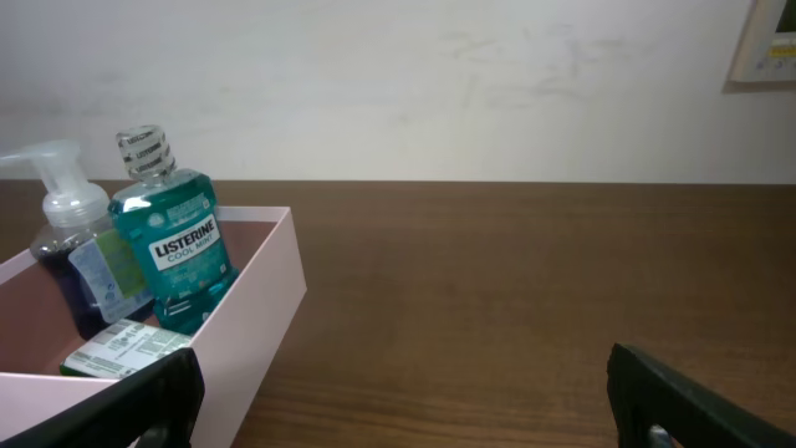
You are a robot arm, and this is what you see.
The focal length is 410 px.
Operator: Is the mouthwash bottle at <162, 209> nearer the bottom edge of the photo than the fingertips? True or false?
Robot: false
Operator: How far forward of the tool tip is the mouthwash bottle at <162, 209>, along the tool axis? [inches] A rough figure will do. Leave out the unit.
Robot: 8
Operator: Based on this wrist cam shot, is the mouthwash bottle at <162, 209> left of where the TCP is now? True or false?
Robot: true
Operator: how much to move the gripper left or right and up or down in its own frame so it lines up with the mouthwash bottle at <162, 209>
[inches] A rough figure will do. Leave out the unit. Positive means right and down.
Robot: -7, 2
